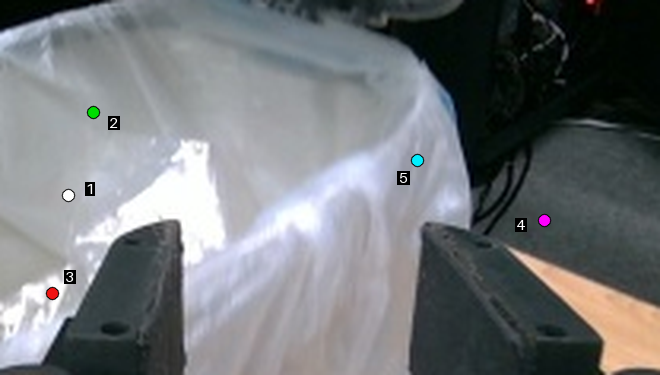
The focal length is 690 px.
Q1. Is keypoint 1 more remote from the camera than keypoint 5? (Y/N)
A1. Y

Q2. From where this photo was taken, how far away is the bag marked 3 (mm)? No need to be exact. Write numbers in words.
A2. three hundred six millimetres

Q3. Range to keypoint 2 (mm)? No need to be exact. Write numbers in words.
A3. three hundred eight millimetres

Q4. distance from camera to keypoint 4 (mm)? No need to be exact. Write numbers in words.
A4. one thousand six hundred one millimetres

